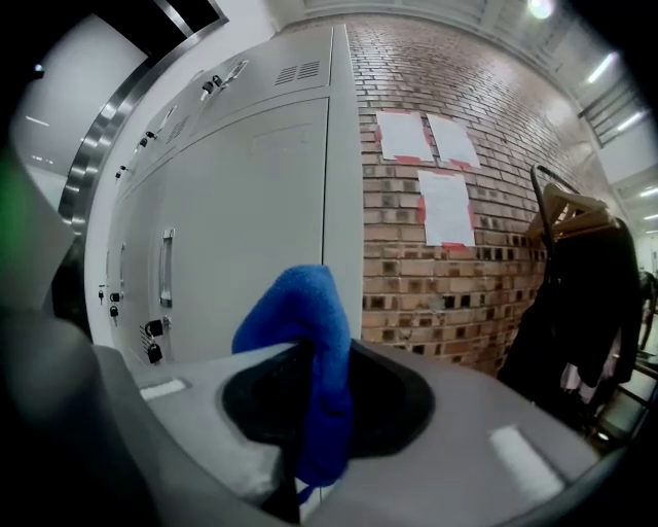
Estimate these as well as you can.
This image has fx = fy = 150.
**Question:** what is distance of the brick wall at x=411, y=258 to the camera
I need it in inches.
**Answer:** 20.0

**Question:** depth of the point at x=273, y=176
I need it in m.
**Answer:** 0.132

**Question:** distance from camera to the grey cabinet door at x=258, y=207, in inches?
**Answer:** 5.2

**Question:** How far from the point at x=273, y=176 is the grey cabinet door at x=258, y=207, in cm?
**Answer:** 3.3

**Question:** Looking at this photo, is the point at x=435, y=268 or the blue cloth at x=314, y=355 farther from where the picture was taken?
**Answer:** point at x=435, y=268

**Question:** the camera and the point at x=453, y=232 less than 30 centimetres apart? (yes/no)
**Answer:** no

